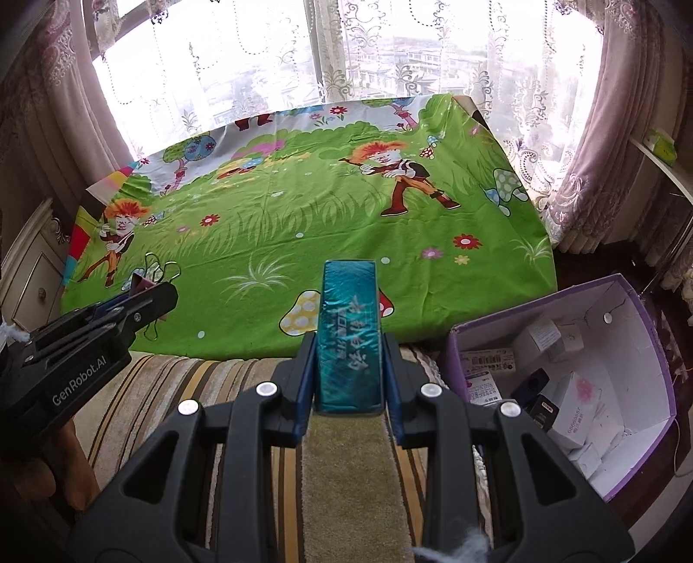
Prompt: Compute the depth of point (155, 368) in camera coordinates. A rough figure will do. Spell it out.
Response: Seven inches

Prompt: Distance from point (406, 72) to point (383, 164)? A rough figure will do. Spell it out.
Response: Fourteen inches

Prompt: How far is it from point (294, 481) over to point (273, 66)? A rough figure will do. Spell it out.
Response: Thirty-three inches

Prompt: How much larger is the depth of point (143, 163) than that of point (314, 469)? A rough figure will do. Spell it out.
Response: Eighteen inches

